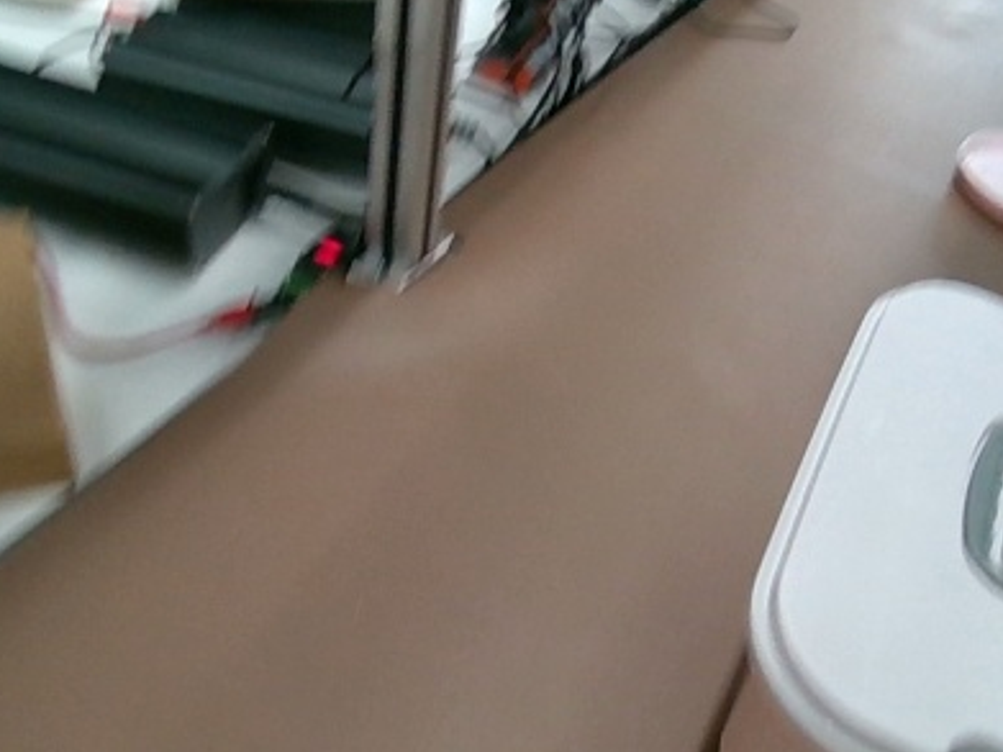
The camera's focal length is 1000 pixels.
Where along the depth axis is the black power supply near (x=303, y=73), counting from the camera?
It's about 78.5 cm away.

